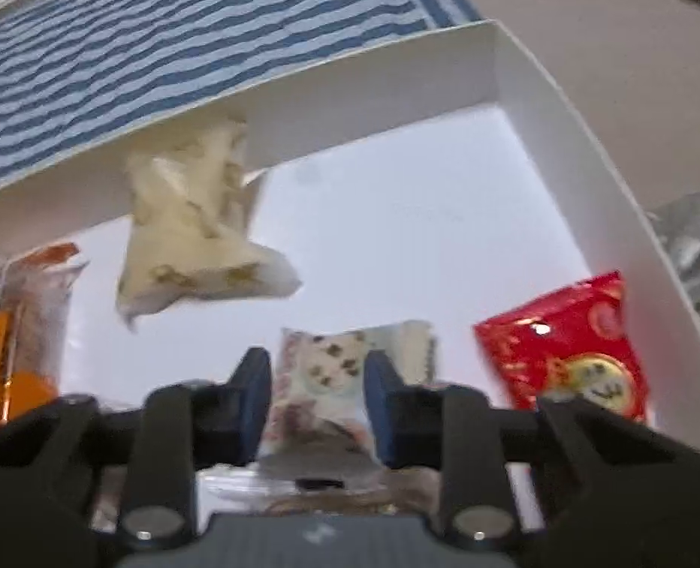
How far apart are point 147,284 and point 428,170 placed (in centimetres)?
14.4

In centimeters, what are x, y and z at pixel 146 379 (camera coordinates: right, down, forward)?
(-9.2, 4.5, 24.0)

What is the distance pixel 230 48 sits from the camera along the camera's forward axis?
0.338 metres

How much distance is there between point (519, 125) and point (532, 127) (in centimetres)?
1.5

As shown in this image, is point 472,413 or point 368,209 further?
point 368,209

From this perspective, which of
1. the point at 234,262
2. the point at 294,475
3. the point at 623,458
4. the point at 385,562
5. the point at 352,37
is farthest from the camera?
the point at 352,37

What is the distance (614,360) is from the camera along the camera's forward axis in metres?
0.174

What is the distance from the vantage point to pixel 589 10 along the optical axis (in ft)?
1.053

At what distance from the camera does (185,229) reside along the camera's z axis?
233 mm

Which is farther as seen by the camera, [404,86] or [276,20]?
[276,20]

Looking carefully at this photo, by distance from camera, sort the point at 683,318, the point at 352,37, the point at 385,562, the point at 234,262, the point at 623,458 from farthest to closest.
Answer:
the point at 352,37 → the point at 234,262 → the point at 683,318 → the point at 623,458 → the point at 385,562

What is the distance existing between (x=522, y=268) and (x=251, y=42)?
0.231 meters

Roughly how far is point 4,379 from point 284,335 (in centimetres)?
13.5

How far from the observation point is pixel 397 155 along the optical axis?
27.5cm

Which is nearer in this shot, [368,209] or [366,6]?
[368,209]

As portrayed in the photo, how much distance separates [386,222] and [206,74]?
0.168 m

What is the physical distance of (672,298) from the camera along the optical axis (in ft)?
0.531

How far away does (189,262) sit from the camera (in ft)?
0.782

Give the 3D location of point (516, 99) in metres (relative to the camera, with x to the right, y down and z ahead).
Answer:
(0.082, -0.088, 0.253)

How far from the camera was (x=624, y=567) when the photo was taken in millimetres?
49

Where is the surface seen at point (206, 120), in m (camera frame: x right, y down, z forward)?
(-0.070, -0.080, 0.260)

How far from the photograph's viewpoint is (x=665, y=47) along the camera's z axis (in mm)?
294

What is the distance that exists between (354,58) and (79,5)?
13.40 inches
